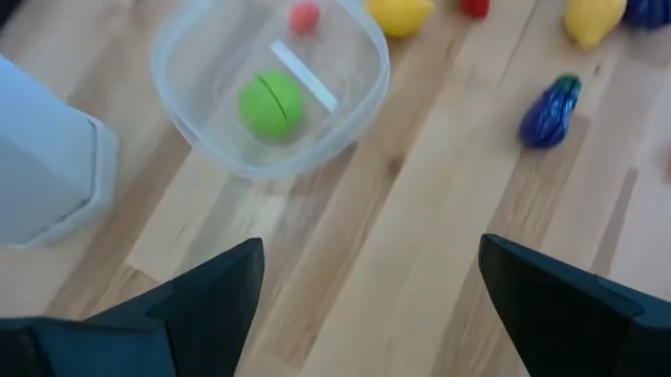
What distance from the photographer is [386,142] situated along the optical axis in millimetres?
304

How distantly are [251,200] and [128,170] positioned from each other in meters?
0.12

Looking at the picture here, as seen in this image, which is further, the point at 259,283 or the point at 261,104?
the point at 261,104

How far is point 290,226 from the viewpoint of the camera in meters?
0.29

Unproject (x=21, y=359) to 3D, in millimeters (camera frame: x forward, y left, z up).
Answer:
(36, 34, -18)

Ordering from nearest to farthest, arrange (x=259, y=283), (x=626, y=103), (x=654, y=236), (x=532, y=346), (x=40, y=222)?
(x=532, y=346)
(x=259, y=283)
(x=40, y=222)
(x=654, y=236)
(x=626, y=103)

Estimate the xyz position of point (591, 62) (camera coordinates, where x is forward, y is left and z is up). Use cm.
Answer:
(31.5, -23.7, 12.2)

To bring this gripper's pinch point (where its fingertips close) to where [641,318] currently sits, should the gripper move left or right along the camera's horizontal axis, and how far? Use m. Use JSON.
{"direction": "right", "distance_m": 0.041}

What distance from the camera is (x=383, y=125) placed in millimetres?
307

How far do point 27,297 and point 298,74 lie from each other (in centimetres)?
30.2

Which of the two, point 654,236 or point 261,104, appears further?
point 654,236

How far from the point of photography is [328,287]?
0.28m

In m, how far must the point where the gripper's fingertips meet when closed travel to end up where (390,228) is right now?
0.18

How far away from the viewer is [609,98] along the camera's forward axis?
12.14 inches

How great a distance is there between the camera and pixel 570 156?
300 millimetres

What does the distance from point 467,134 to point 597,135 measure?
0.12m

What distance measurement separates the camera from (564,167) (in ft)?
0.98

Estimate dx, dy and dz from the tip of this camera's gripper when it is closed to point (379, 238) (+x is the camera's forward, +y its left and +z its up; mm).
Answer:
(180, -24, -20)

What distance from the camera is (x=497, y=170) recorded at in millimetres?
298

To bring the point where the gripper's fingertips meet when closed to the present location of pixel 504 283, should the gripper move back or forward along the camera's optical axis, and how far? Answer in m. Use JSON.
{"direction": "back", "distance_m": 0.018}

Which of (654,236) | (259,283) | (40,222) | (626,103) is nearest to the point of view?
(259,283)

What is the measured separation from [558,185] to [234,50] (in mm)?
319

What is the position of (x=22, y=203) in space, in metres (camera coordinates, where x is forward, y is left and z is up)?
(0.233, 0.219, -0.008)

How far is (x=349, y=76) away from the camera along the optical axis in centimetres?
31.3

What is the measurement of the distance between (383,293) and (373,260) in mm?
28

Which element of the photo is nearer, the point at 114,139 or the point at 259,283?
the point at 259,283

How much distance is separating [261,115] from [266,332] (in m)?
0.17
